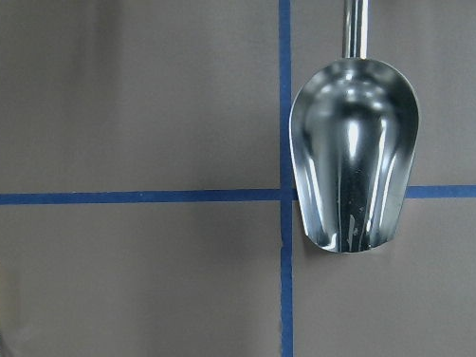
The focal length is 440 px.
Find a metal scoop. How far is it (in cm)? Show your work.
Position in the image: (354, 114)
Endpoints: (290, 126), (417, 126)
Apparent span = 417 - 290 = 127 px
True span ≈ 9.5 cm
Depth = focal length · true span / apparent span = 440 · 9.5 / 127 = 32.9 cm
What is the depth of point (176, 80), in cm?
39.2
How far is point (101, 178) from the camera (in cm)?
39.1
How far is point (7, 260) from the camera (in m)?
0.39
